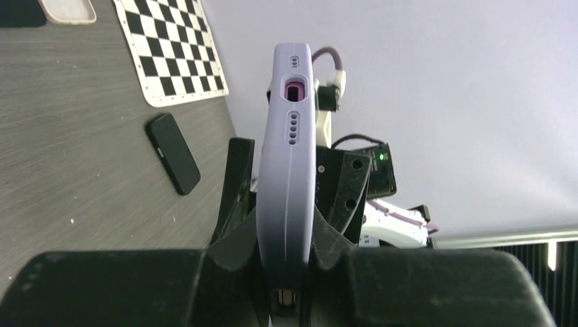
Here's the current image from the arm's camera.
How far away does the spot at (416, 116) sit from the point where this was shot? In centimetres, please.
The camera is 76 centimetres from the spot at (416, 116).
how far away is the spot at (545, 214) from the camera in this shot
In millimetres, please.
Depth: 786 millimetres.
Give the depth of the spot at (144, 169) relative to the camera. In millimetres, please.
Estimated at 486 millimetres.
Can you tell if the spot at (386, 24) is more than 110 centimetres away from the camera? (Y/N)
N.
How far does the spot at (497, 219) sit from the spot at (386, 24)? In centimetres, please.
The distance is about 61 centimetres.
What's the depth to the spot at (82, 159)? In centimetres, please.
I'd estimate 38 centimetres.
